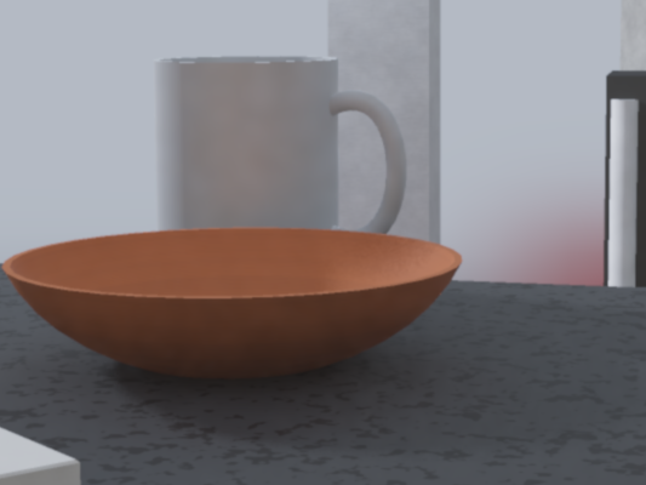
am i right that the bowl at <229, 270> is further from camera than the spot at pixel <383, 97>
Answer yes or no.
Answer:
No.
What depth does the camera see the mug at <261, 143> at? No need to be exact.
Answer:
31 in.
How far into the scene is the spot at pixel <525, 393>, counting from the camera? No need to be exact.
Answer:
24 in.
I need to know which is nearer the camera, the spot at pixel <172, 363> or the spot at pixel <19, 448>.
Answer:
The spot at pixel <19, 448>.
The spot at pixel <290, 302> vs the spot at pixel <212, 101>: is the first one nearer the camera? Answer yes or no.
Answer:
Yes.
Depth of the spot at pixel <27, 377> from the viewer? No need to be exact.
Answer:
25 in.
